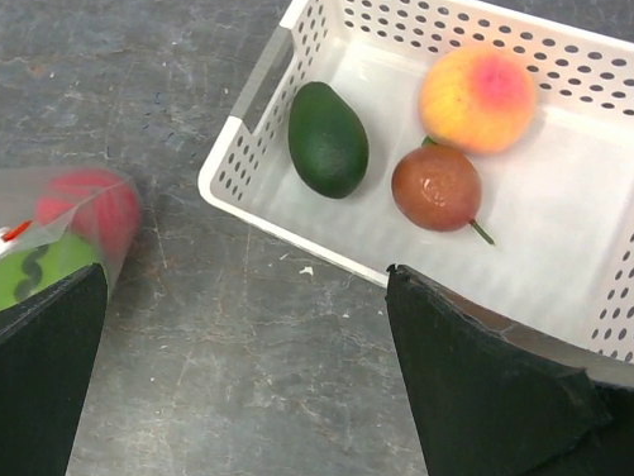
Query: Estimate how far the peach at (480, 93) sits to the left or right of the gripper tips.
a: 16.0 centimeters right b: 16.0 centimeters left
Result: a
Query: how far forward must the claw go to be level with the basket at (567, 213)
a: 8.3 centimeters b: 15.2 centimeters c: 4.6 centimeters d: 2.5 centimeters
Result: b
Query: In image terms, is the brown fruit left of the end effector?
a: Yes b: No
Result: b
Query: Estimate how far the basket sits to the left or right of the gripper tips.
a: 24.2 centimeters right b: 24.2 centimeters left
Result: a
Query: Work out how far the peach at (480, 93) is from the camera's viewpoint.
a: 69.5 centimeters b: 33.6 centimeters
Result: b
